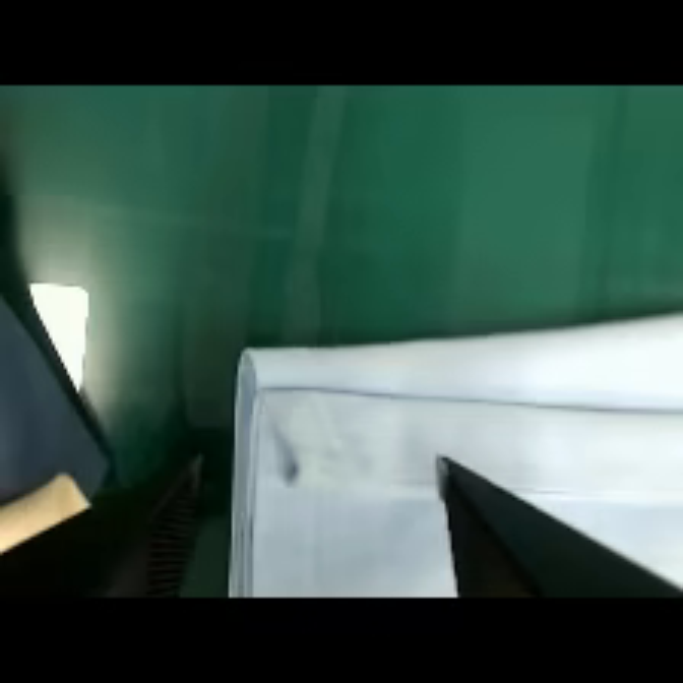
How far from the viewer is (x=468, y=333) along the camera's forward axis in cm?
20.2

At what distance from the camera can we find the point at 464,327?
0.202 meters

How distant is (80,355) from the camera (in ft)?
0.619
